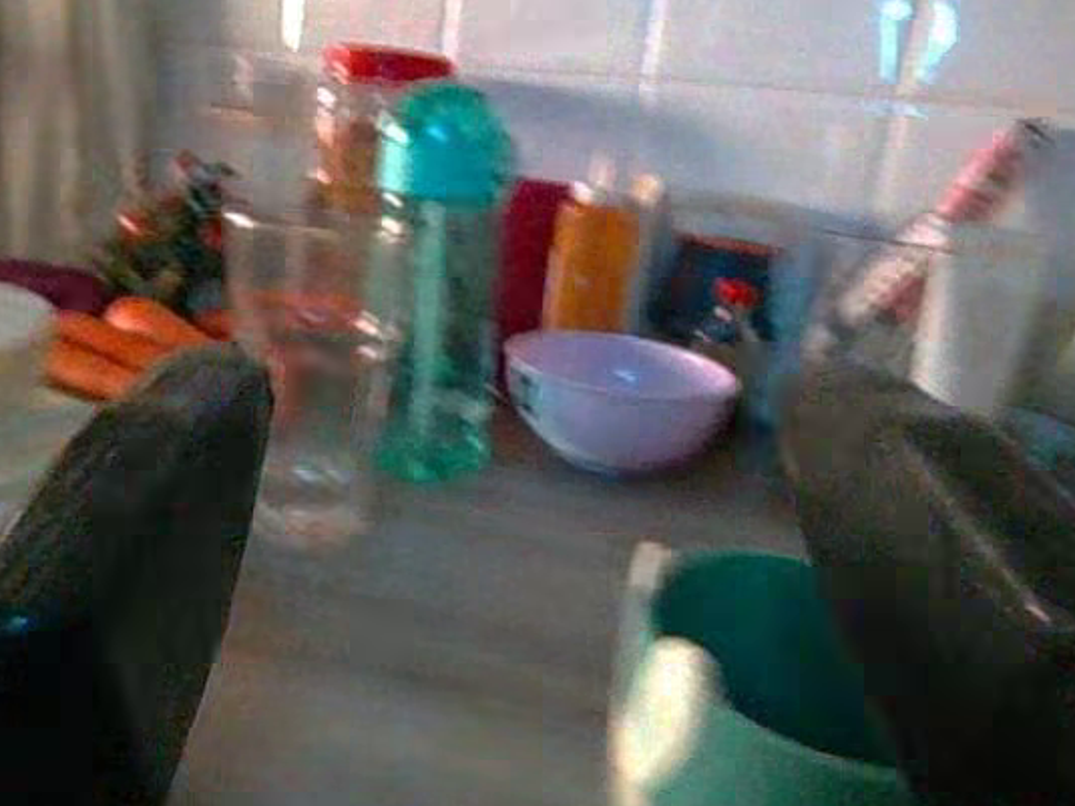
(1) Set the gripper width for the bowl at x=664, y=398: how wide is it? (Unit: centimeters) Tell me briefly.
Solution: The bowl at x=664, y=398 is approximately 13 cm in width.
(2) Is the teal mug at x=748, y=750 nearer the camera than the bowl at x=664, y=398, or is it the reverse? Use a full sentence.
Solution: From the camera's viewpoint, the closer of the teal mug at x=748, y=750 and the bowl at x=664, y=398 is the teal mug.
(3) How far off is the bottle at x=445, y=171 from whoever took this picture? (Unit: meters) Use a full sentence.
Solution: Along the camera's viewing axis, the bottle at x=445, y=171 is 0.42 m out.
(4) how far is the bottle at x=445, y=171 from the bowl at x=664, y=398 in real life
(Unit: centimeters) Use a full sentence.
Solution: The bottle at x=445, y=171 lies at a distance from the bowl at x=664, y=398 of about 17 cm.
